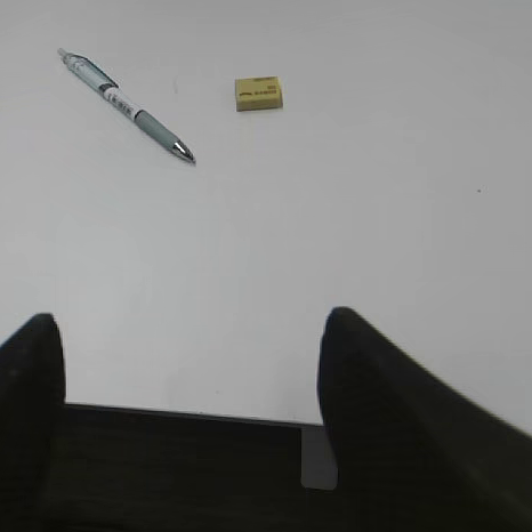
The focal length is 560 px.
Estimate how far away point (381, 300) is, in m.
0.342
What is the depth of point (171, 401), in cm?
32.1
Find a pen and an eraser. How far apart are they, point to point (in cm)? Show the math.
Pen: pixel (80, 66), depth ≈ 42.8 cm
Eraser: pixel (258, 93), depth ≈ 40.5 cm
Gap across the image ≈ 13.6 cm
Depth gap = 42.8 − 40.5 = 2.3 cm
Straight-line distance = √(gap across the image² + depth gap²) = √(13.6² + 2.3²) = 13.8 cm
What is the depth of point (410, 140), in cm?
39.3
